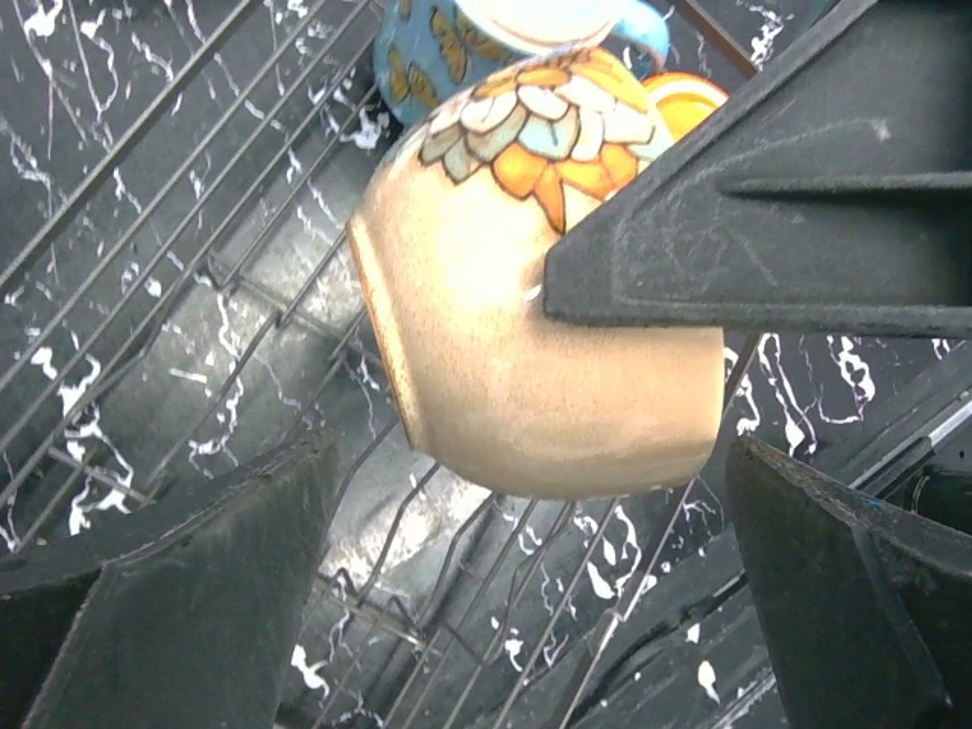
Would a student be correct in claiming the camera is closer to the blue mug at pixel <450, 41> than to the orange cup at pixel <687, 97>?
Yes
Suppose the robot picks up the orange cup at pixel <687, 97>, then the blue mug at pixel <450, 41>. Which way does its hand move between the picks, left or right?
Left
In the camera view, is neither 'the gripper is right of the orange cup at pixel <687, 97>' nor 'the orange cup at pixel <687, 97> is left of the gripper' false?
No
